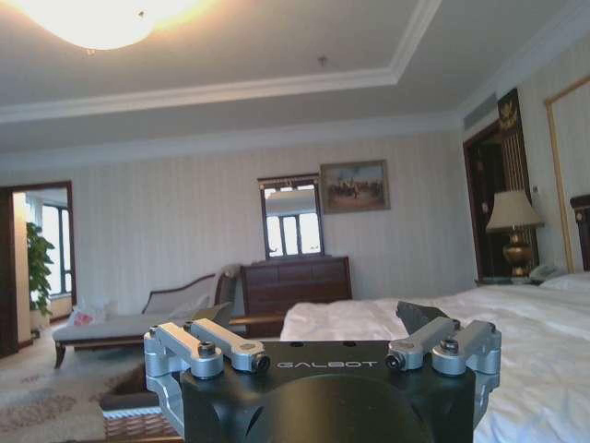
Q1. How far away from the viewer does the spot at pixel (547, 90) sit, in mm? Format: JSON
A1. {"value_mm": 2850}

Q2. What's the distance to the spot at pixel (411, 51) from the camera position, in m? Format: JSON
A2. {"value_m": 2.999}

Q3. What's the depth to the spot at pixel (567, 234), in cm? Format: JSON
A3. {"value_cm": 278.0}

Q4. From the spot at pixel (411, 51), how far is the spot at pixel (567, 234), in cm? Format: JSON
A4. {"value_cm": 190.9}

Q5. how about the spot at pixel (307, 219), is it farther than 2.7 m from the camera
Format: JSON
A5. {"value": true}

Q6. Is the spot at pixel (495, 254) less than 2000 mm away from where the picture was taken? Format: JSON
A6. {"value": false}

